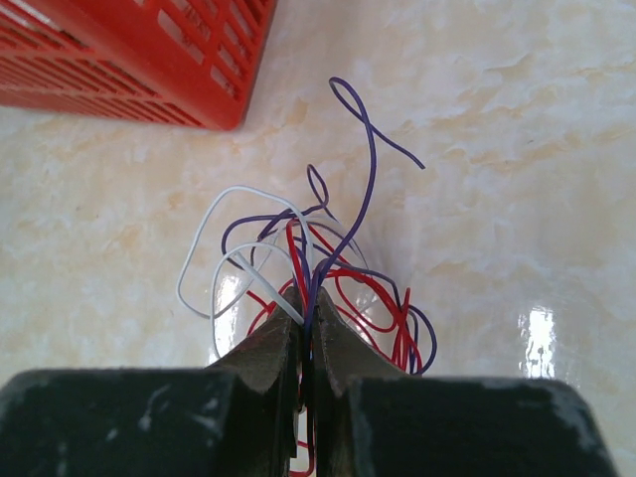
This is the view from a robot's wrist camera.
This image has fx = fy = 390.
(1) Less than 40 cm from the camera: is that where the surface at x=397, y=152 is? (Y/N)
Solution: Y
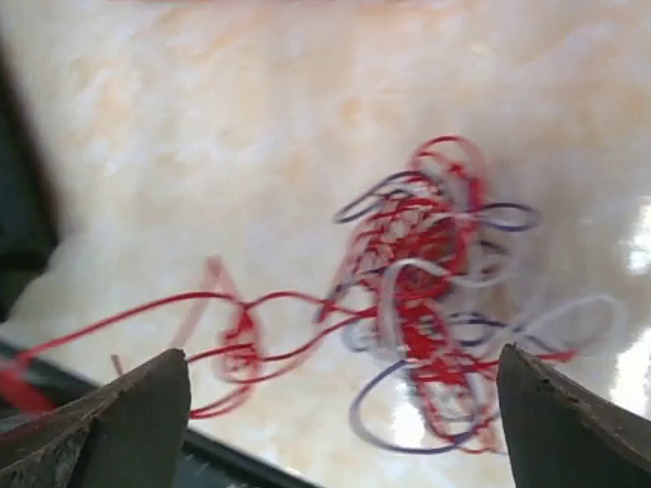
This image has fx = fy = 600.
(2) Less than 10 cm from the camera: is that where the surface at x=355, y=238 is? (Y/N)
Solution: N
